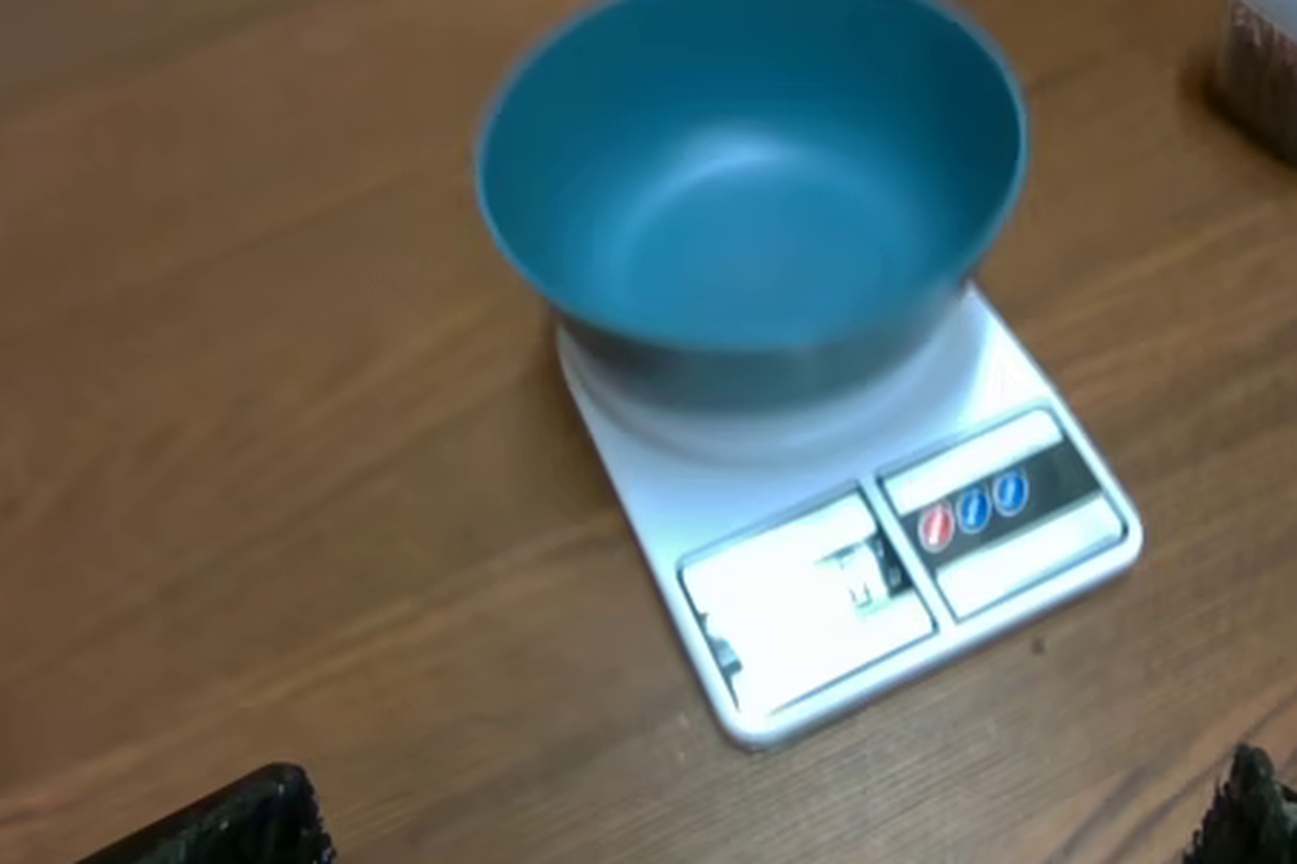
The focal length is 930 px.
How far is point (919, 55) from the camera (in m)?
0.319
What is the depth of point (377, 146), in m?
0.443
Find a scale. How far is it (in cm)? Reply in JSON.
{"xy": [867, 523], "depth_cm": 30.8}
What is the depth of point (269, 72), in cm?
47.5
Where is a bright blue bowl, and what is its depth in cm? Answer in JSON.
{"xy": [753, 149], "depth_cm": 35.8}
